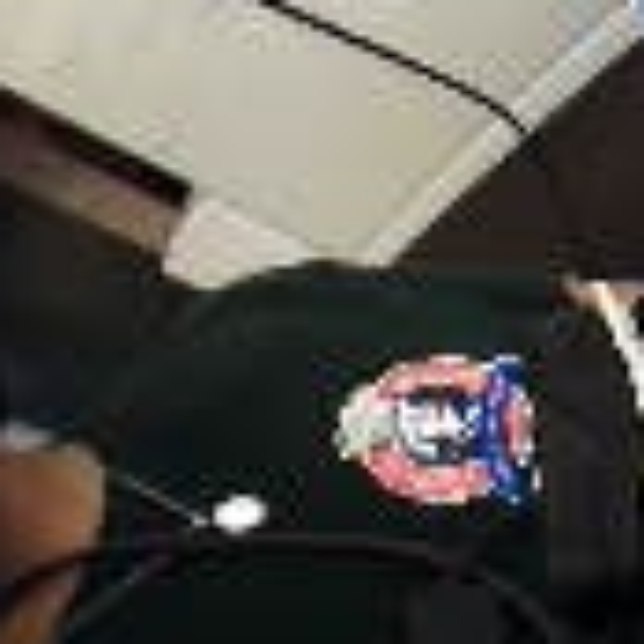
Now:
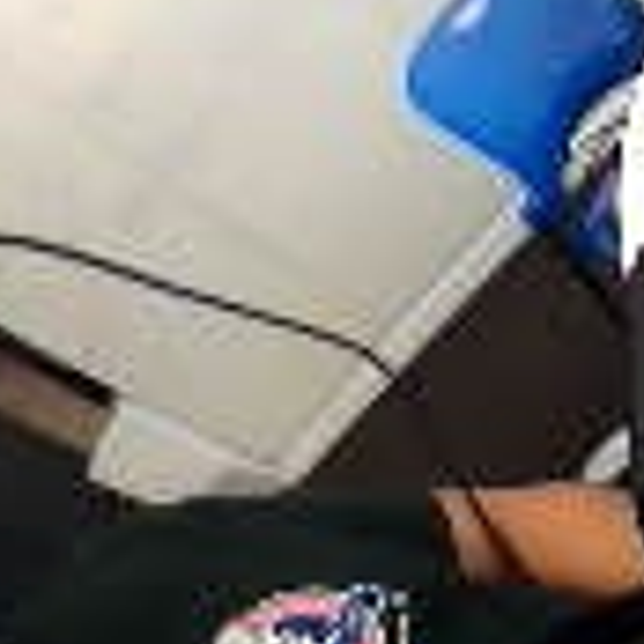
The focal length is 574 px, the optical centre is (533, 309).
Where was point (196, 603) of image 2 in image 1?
[314, 371]
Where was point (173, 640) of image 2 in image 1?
[293, 408]
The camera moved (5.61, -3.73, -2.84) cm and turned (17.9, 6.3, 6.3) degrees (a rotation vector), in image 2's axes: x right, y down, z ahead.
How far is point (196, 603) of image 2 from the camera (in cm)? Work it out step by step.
In image 1: (314, 371)
Lens distortion: too large to triangulate
Depth ≈ 27.0 cm
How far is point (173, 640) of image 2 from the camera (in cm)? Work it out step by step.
In image 1: (293, 408)
Lens distortion: too large to triangulate
Depth ≈ 24.4 cm
